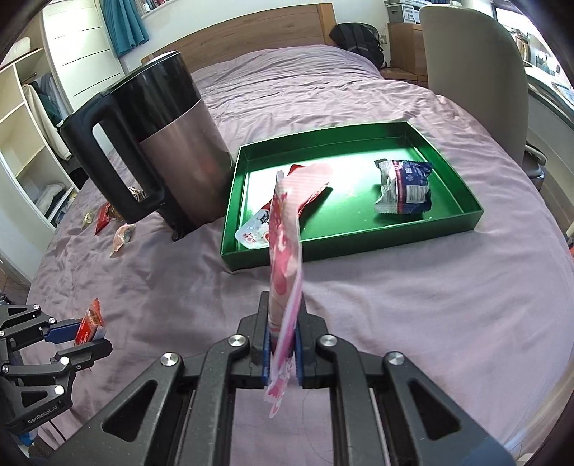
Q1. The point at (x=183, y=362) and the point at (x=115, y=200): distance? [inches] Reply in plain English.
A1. It's about 7.8 in.

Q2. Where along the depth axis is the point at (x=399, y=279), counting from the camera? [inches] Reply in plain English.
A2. I'd say 7.2 in.

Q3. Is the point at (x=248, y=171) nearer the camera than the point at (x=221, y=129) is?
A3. yes

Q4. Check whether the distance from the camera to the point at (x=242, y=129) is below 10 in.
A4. no

